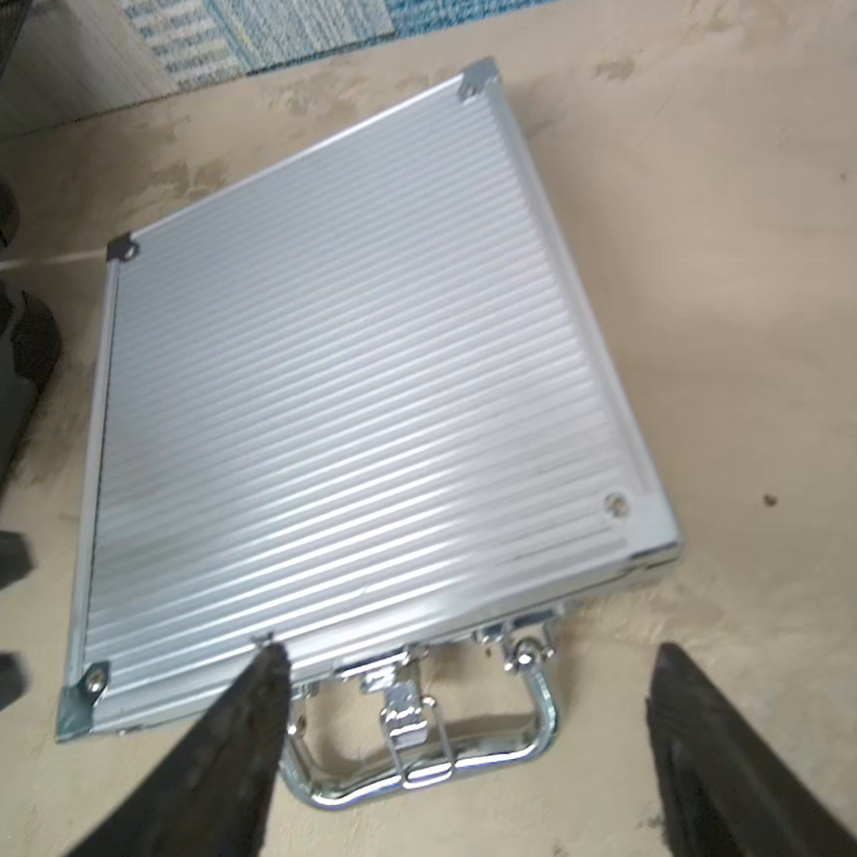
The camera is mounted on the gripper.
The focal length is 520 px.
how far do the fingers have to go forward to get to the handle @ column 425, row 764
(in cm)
5.1cm
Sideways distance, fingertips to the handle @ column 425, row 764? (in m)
0.018m left
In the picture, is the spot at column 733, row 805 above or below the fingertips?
below
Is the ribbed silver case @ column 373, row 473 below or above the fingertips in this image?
above
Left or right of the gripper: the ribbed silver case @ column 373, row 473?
left
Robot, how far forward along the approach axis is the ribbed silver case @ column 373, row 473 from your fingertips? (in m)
0.085m
